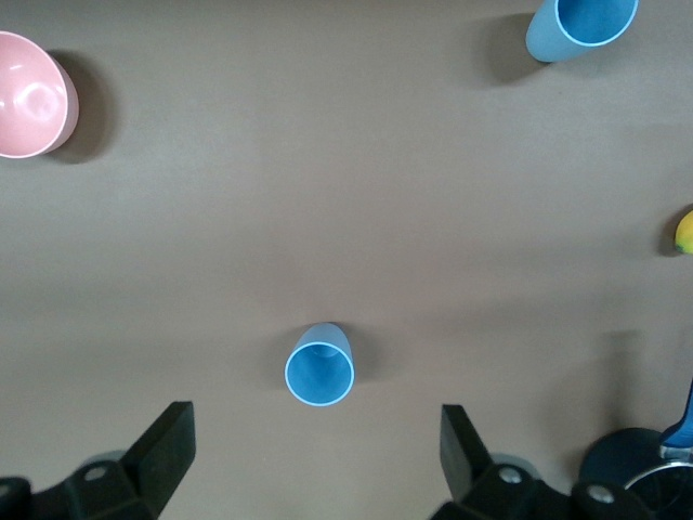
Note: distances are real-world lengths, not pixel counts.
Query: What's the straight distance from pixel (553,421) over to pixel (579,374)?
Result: Straight line: 7.9cm.
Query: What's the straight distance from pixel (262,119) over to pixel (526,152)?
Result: Straight line: 33.1cm.
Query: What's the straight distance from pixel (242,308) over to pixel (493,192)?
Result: Straight line: 36.3cm.
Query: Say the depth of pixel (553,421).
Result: It's 59.2cm away.
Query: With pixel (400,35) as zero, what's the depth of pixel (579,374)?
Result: About 8.0cm further away.
